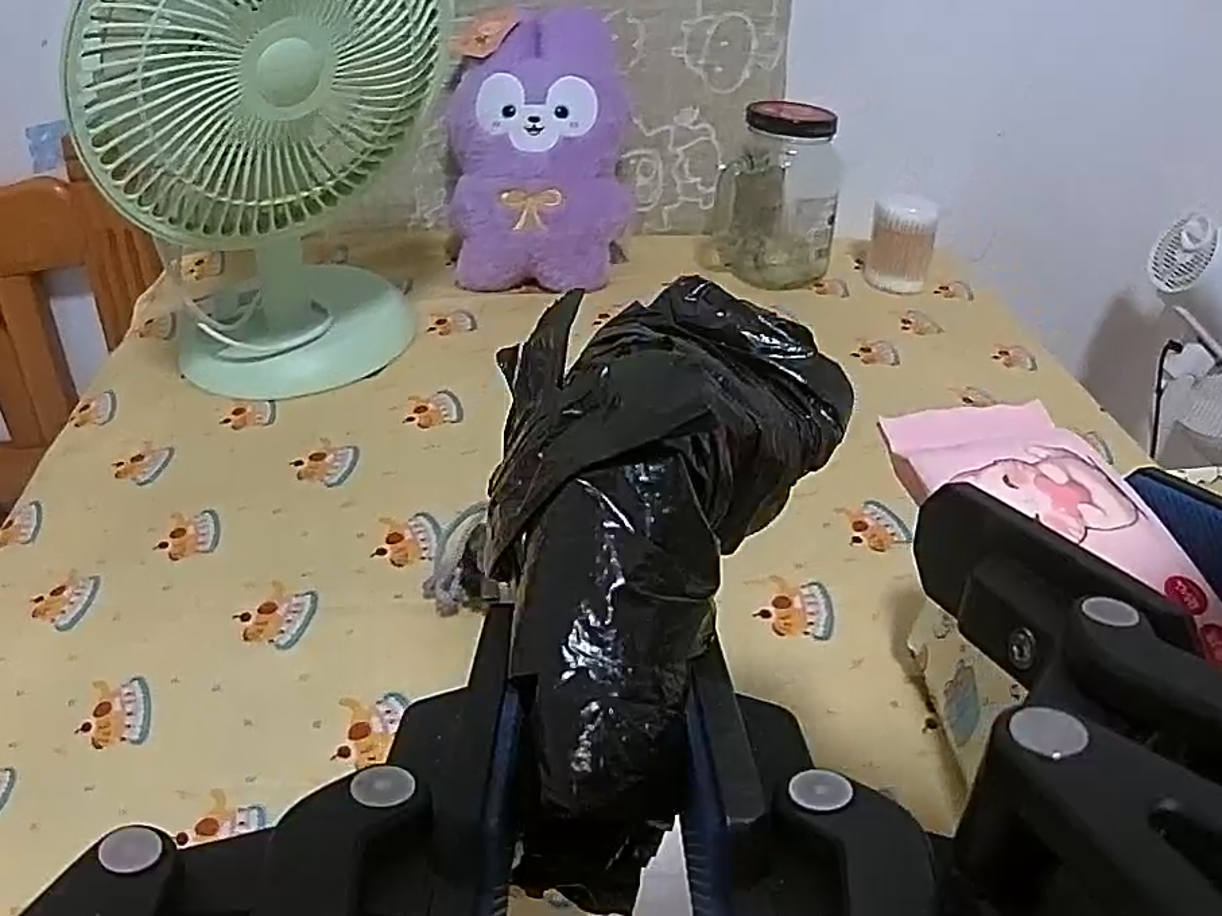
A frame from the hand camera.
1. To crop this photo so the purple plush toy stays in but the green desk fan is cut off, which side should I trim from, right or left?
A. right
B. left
B
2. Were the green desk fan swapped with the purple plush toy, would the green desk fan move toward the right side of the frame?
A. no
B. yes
B
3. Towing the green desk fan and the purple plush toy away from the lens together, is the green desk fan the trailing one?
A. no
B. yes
B
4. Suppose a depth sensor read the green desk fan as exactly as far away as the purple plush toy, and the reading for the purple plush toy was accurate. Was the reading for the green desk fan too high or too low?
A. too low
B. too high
B
